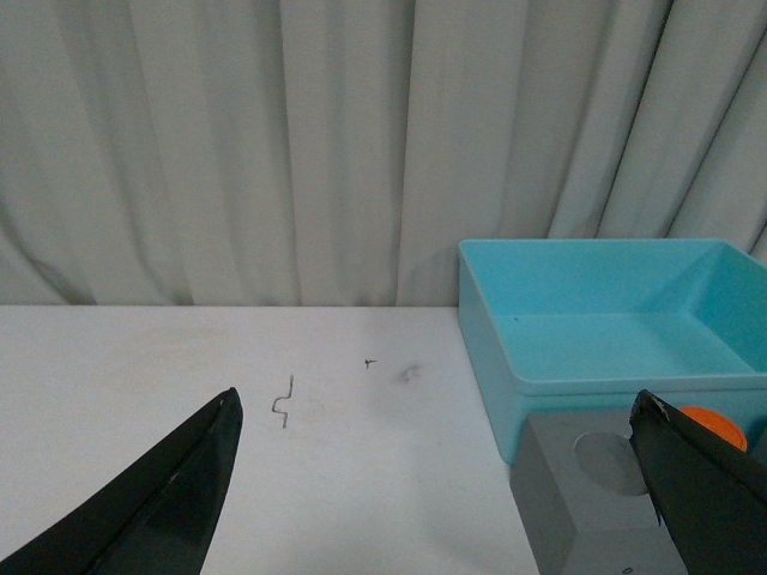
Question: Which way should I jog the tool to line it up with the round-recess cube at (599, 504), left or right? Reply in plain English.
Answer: Relative to the end effector, the round-recess cube at (599, 504) falls on the right.

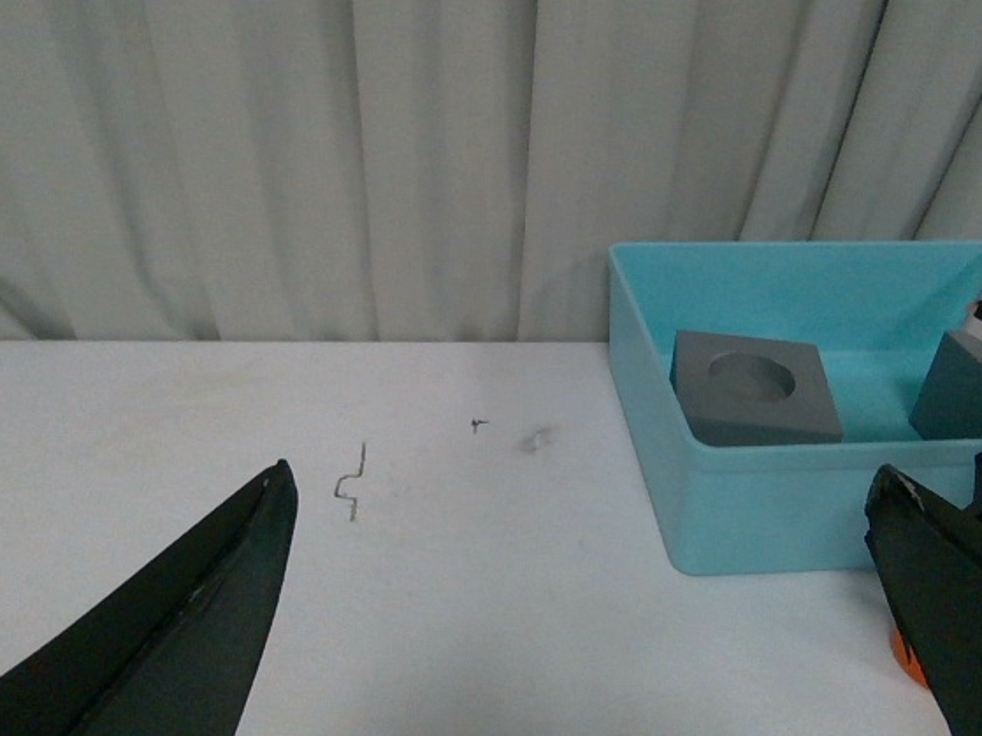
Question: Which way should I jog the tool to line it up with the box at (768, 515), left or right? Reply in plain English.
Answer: Relative to the end effector, the box at (768, 515) falls on the right.

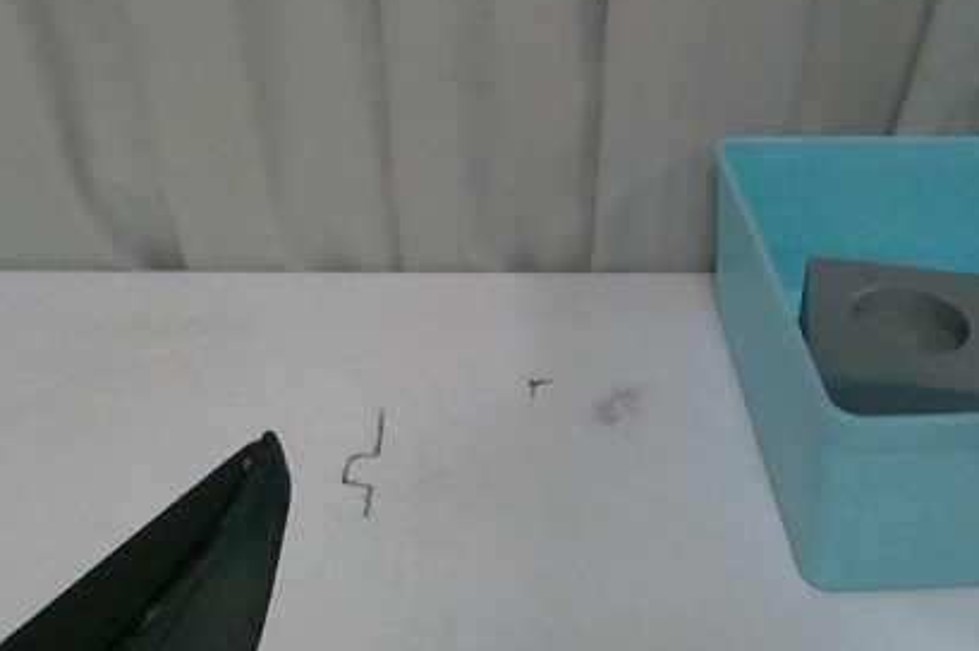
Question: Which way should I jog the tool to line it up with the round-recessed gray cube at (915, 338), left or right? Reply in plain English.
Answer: Relative to the end effector, the round-recessed gray cube at (915, 338) falls on the right.

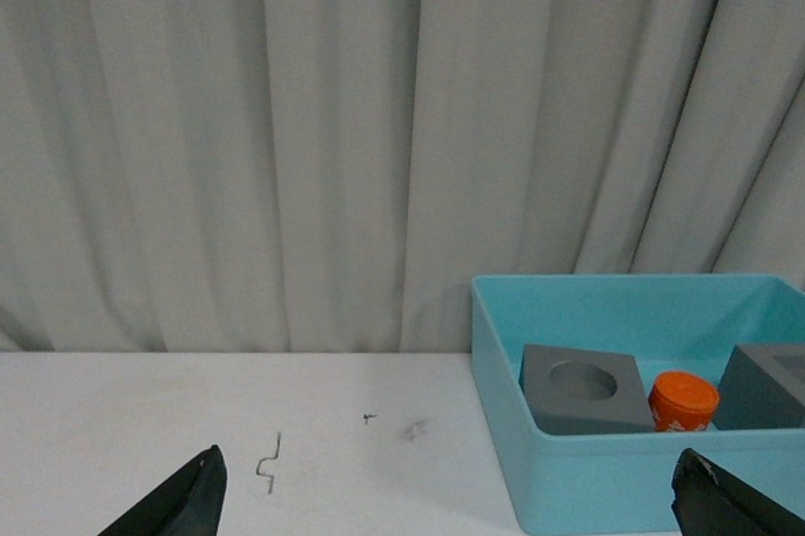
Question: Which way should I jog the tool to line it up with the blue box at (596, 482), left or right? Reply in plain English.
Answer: Relative to the end effector, the blue box at (596, 482) falls on the right.

